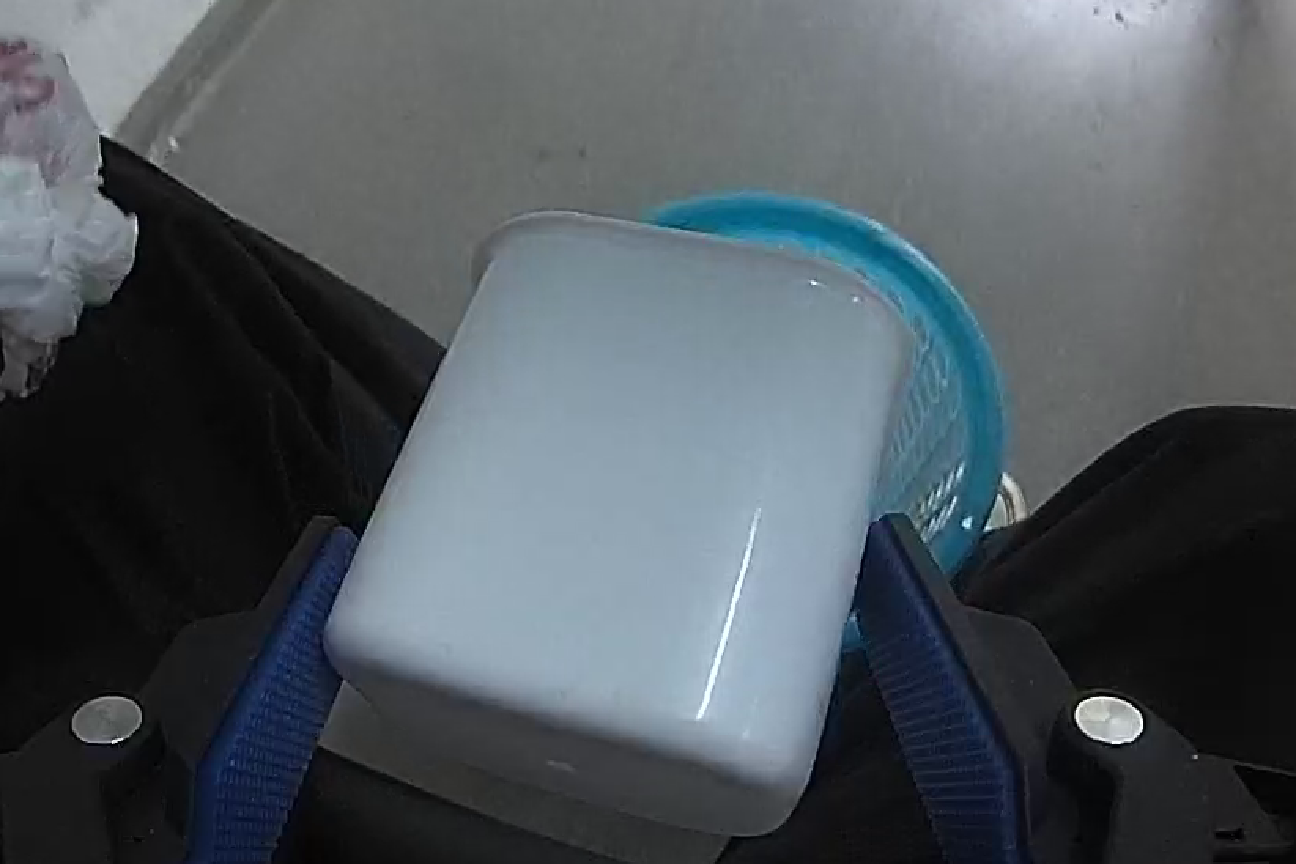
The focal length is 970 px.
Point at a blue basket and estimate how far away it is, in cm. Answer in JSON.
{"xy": [942, 373], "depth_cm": 51.2}
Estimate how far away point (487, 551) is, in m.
0.096
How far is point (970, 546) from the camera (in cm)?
43.1
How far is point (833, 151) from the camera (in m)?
0.863
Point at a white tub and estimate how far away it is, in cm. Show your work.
Pixel: (614, 498)
Edge pixels: (397, 459), (854, 573)
Apparent span = sqrt((854 - 397)**2 + (573 - 459)**2) = 471 px
Actual span ~ 5.0 cm
Distance from the camera = focal length * actual span / apparent span = 970 * 5.0 / 471 = 10.3 cm
